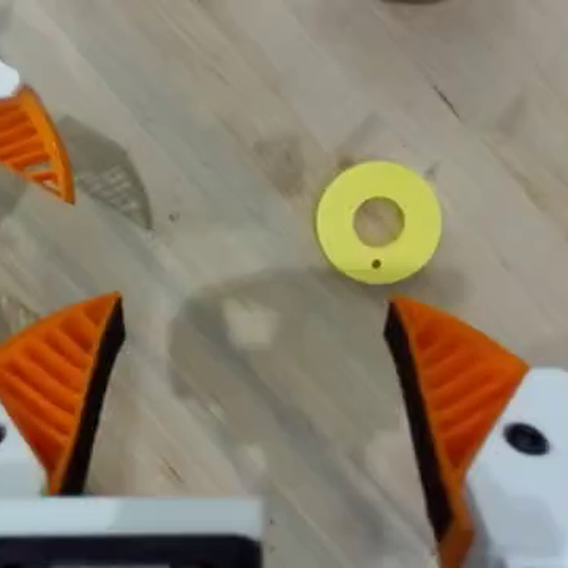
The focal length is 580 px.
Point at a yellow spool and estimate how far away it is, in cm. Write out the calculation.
Position in the image: (377, 221)
Endpoints: (316, 222), (440, 222)
Apparent size = 440 − 316 = 124 px
Real size ≈ 8.9 cm
Depth = focal length × real size / apparent size = 580 × 8.9 / 124 = 41.6 cm
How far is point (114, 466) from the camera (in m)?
0.44
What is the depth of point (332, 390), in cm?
43.6
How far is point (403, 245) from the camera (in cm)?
41.5
